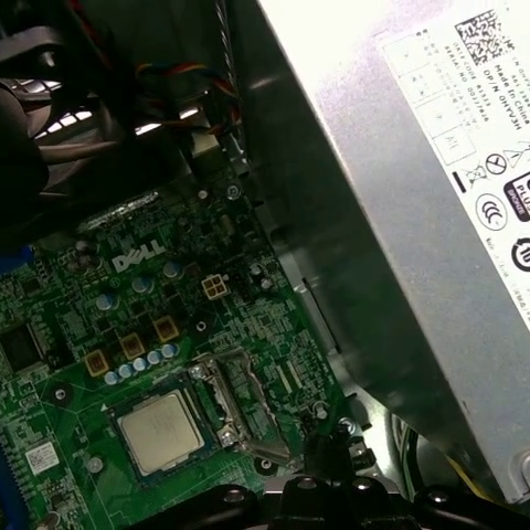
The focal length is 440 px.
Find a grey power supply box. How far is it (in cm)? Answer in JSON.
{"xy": [449, 151], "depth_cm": 8.9}
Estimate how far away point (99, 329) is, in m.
0.216
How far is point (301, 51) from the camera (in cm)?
8.9
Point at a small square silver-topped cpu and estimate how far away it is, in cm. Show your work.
Position in the image: (160, 431)
Opposite edges: (147, 401), (175, 466)
Size in the image = sqrt((175 - 147)^2 + (466 - 401)^2) = 71 px
True size: about 3.4 cm
Depth = focal length * true size / size in the image = 440 * 3.4 / 71 = 21.1 cm
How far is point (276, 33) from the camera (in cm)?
8.9
